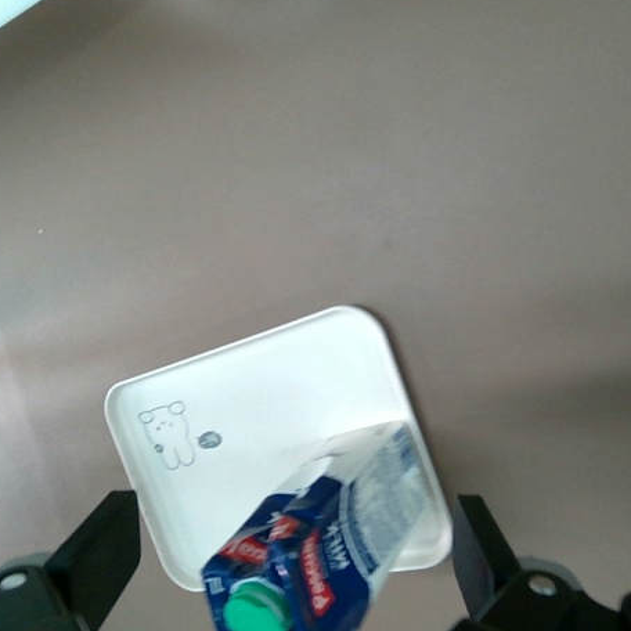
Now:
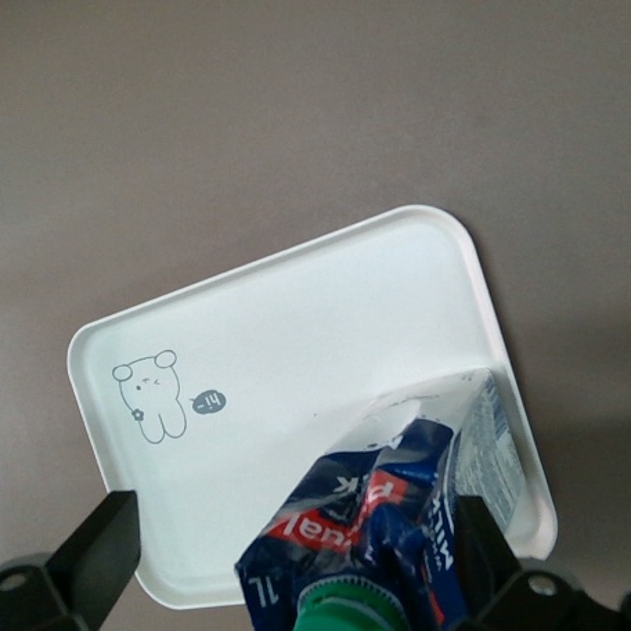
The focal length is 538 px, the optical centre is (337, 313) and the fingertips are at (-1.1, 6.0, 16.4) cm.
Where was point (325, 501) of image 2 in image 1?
[260, 530]
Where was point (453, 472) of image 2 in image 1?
[352, 506]
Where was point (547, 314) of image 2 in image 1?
[440, 383]
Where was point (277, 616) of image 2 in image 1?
[222, 601]
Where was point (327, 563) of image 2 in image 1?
[249, 570]
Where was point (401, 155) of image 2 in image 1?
[335, 266]
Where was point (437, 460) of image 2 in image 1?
[324, 506]
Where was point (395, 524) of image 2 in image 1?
[281, 550]
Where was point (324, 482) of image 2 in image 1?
[263, 516]
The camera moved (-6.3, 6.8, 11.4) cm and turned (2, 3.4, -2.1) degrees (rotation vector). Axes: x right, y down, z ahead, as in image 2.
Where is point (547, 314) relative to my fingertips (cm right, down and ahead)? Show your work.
Same point in image 1: (440, 383)
Lens distortion: small
Corrected for the turn = (440, 383) rotated by (-2, -3.4, 2.1) degrees = (405, 405)
Shift in x = 405 - 547 = -142 px
Pixels from centre = 405 - 337 = 68 px
Depth = (focal length * move right - pixels from centre * move ahead) / shift = (538 * (-6.3) - 68 * 11.4) / (-142) = (-3389.4 - 775.2) / (-142) = -4164.6 / (-142) = 29.3 cm
Right of the camera = (x - centre x) * depth / focal length = (547 - 337) * 29.3 / 538 = 11.4 cm
Down from the camera = (y - centre y) * depth / focal length = (314 - 313) * 29.3 / 538 = 0.1 cm
Offset = (right, down, depth) - fingertips = (11.4, 0.1, 29.3) - (-1.1, 6.0, 16.4) = (12.5, -5.9, 12.9) cm
Between the fingers? no
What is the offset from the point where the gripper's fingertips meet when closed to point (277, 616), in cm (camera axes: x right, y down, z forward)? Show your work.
Same point in image 1: (222, 601)
Lens distortion: small
Corrected for the turn = (222, 601) rotated by (-2, -3.4, 2.1) degrees = (174, 625)
Shift in x = 174 - 277 = -103 px
Pixels from centre = 174 - 337 = -163 px
Depth = (focal length * move right - pixels from centre * move ahead) / shift = (538 * (-6.3) - (-163) * 11.4) / (-103) = (-3389.4 - (-1858.2)) / (-103) = -1531.2 / (-103) = 14.9 cm
Right of the camera = (x - centre x) * depth / focal length = (277 - 337) * 14.9 / 538 = -1.7 cm
Down from the camera = (y - centre y) * depth / focal length = (616 - 313) * 14.9 / 538 = 8.4 cm
Offset = (right, down, depth) - fingertips = (-1.7, 8.4, 14.9) - (-1.1, 6.0, 16.4) = (-0.6, 2.4, -1.5) cm
Between the fingers? no
